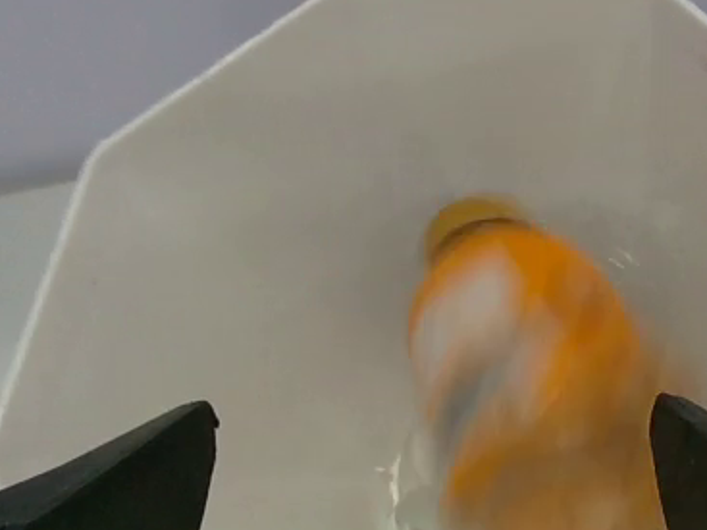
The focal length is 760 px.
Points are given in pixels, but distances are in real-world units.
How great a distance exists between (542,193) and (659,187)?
44 millimetres

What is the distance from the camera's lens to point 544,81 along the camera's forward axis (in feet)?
0.740

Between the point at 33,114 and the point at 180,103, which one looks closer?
the point at 180,103

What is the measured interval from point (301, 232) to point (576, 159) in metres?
0.095

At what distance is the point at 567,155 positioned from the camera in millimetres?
244

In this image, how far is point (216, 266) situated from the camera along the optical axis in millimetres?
247

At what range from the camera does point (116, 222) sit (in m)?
0.219

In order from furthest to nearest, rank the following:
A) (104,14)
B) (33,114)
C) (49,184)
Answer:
(49,184)
(33,114)
(104,14)

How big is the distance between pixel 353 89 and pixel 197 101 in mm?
46

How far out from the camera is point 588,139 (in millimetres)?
235

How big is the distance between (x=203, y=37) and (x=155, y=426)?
0.391m

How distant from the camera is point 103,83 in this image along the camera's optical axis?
20.38 inches

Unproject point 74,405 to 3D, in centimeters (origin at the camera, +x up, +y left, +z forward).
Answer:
(-3.6, 7.1, 20.4)

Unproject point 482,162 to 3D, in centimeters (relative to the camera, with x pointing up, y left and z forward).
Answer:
(3.4, -4.4, 25.7)

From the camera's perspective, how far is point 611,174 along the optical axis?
241 mm

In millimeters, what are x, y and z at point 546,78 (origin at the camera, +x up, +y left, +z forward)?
(55, -57, 224)

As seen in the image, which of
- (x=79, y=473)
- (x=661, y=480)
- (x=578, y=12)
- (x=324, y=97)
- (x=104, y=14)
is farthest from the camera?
(x=104, y=14)

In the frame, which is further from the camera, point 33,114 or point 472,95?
point 33,114

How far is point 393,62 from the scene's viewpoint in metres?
0.229

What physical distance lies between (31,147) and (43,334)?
1.362 ft

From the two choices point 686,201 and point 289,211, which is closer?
point 686,201

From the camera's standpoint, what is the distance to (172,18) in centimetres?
46.8

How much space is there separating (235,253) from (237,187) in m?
0.022
